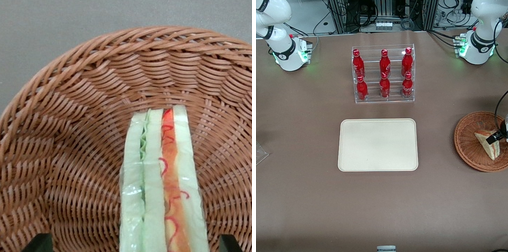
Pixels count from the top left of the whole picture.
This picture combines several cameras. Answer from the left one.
In gripper terms, how much left/right and up/down until the tool tip points at the sandwich located at <161, 211>?
Answer: 1.3cm right, 1.4cm up
Determine the axial distance between the fingertips and the sandwich located at <161, 211>.
Answer: 0.8cm
